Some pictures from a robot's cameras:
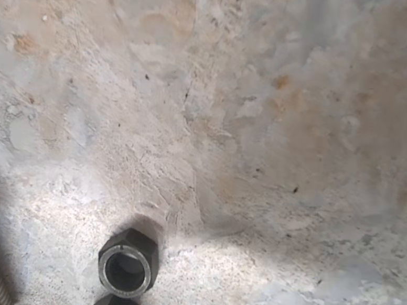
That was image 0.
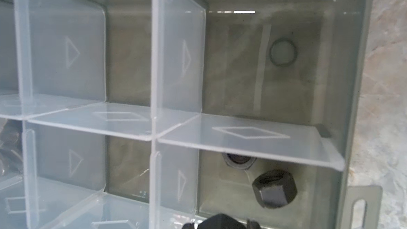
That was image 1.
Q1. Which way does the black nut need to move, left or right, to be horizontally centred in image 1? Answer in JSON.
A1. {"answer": "left"}

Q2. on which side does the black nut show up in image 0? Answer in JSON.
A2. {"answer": "left"}

